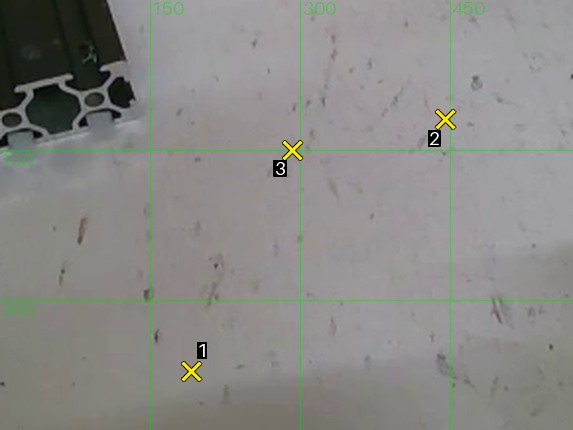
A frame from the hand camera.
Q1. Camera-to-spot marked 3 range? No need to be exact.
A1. Roughly 19 cm.

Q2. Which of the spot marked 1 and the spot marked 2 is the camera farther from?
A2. The spot marked 2.

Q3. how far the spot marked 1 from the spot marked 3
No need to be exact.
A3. Roughly 6 cm.

